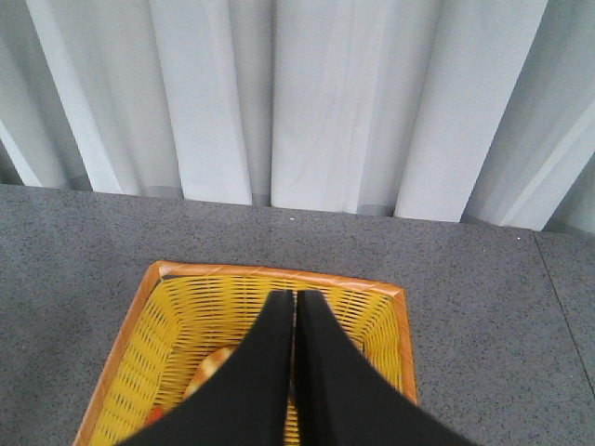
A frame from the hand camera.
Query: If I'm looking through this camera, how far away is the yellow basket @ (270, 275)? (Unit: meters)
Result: roughly 0.508 m
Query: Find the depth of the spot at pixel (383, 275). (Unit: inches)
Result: roughly 23.5 in
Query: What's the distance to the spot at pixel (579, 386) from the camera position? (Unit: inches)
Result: roughly 20.1 in
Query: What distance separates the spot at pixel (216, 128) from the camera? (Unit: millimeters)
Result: roughly 564 mm
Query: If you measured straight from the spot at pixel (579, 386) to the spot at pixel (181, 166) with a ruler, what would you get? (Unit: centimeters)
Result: roughly 54.8 cm
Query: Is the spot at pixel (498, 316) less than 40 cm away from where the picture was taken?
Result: nope
